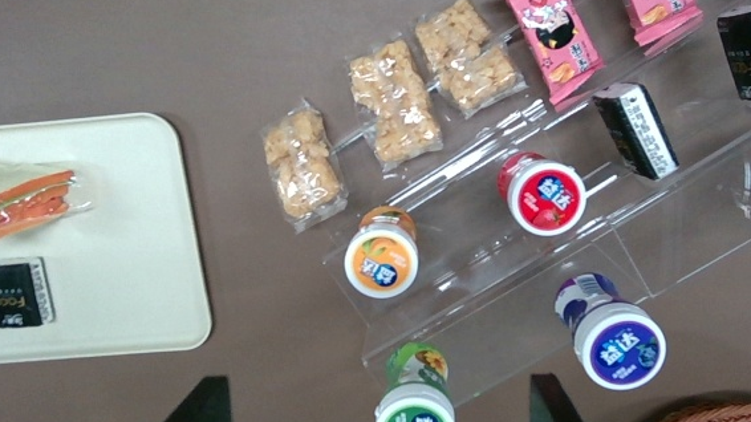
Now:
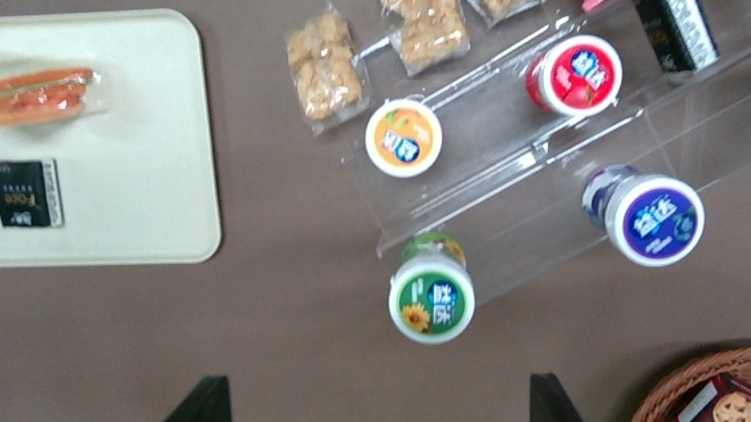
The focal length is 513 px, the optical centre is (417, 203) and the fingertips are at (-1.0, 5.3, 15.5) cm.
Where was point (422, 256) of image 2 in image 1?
[404, 389]
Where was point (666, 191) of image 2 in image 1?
[629, 325]
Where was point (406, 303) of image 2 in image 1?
out of view
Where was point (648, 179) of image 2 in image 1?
[611, 314]
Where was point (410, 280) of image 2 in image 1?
[394, 414]
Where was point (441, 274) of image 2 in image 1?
[422, 407]
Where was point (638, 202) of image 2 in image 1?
[604, 335]
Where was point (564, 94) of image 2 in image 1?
[532, 217]
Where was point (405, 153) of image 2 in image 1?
[383, 278]
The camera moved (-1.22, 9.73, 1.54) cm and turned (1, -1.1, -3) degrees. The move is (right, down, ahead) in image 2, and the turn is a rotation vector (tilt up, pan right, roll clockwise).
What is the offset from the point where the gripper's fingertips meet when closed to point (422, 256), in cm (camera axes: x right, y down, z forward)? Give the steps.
Same point in image 1: (404, 389)
Lens distortion: small
Without the rotation = (404, 389) rotated by (-1, 1.1, 3) degrees = (404, 398)
Shift in y = 398 - 256 = 142 px
Pixels from centre = 398 - 203 = 195 px
Depth = (focal length * move down - pixels from centre * move ahead) / shift = (513 * 9.73 - 195 * 1.54) / 142 = (4991.49 - 300.3) / 142 = 4691.19 / 142 = 33.0 cm
Right of the camera = (x - centre x) * depth / focal length = (422 - 417) * 33.0 / 513 = 0.3 cm
Down from the camera = (y - centre y) * depth / focal length = (256 - 203) * 33.0 / 513 = 3.4 cm
From the fingertips = (right, down, depth) - fingertips = (0.3, 3.4, 33.0) - (-1.0, 5.3, 15.5) = (1.3, -1.9, 17.5) cm
Is that point where the fingertips would close? no
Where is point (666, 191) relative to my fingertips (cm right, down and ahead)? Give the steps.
Same point in image 1: (629, 325)
Lens distortion: small
Without the rotation = (629, 325) rotated by (-1, 1.1, 3) degrees = (635, 347)
Shift in y = 347 - 191 = 156 px
Pixels from centre = 347 - 203 = 144 px
Depth = (focal length * move down - pixels from centre * move ahead) / shift = (513 * 9.73 - 144 * 1.54) / 156 = (4991.49 - 221.76) / 156 = 4769.73 / 156 = 30.6 cm
Right of the camera = (x - centre x) * depth / focal length = (666 - 417) * 30.6 / 513 = 14.9 cm
Down from the camera = (y - centre y) * depth / focal length = (191 - 203) * 30.6 / 513 = -0.7 cm
From the fingertips = (right, down, depth) - fingertips = (14.9, -0.7, 30.6) - (-1.0, 5.3, 15.5) = (15.9, -6.0, 15.1) cm
Is that point where the fingertips would close? no
